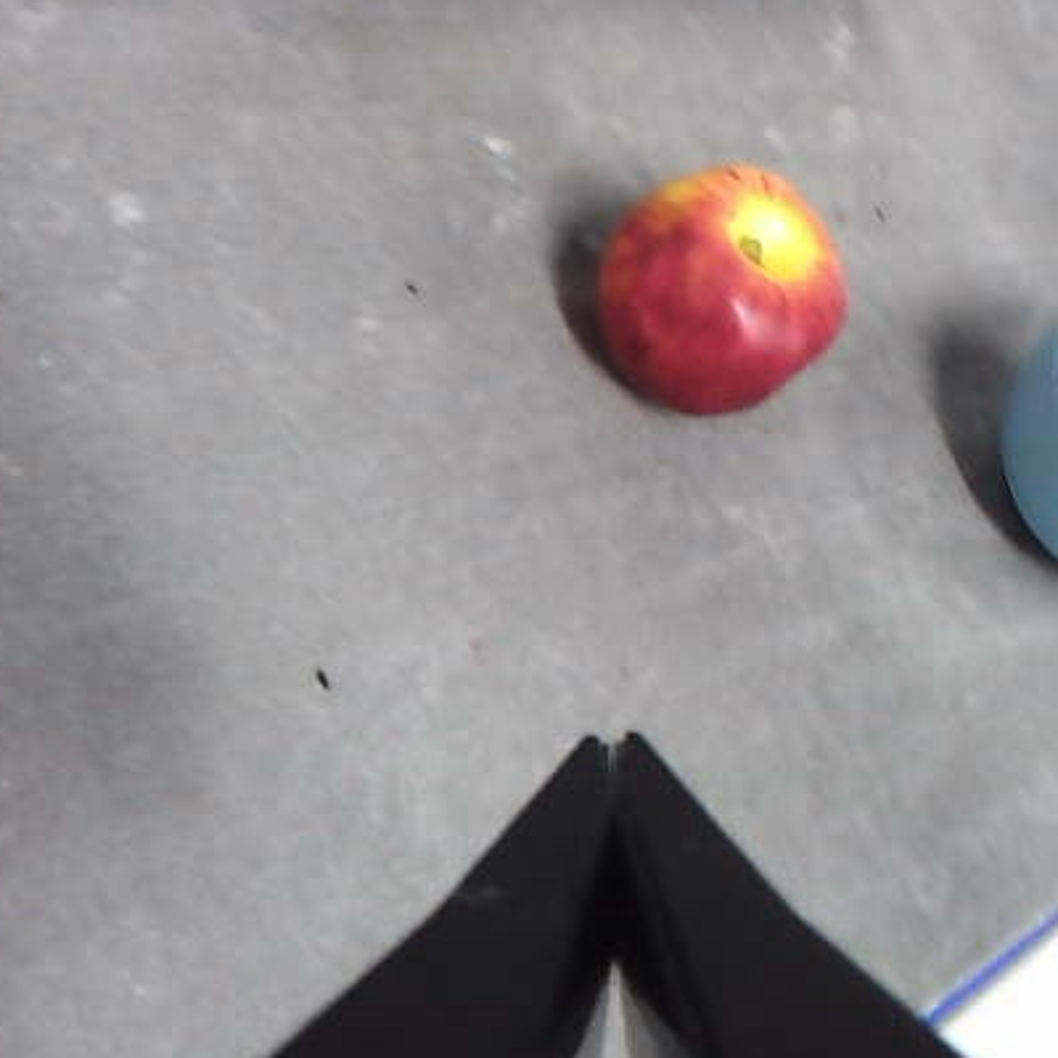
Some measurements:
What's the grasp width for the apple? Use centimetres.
8.1 cm.

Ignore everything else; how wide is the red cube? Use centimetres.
This image doesn't seem to have a red cube in it.

